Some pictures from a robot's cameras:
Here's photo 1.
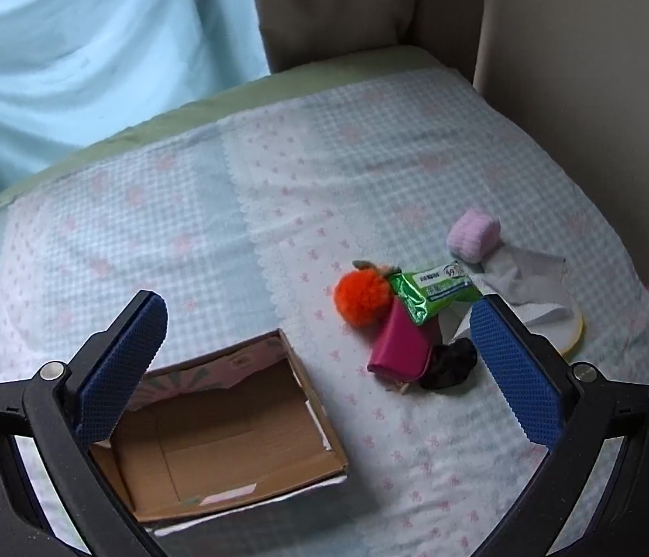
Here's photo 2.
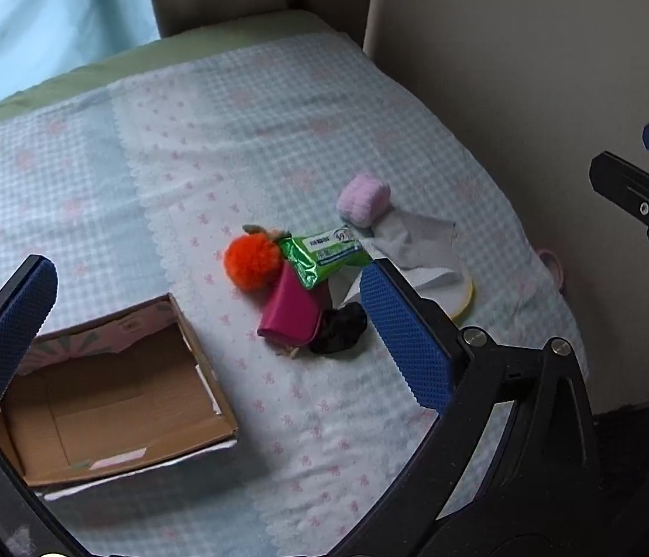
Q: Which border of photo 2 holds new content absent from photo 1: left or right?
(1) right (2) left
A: 1
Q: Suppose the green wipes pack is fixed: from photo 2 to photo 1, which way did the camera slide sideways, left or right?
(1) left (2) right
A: 1
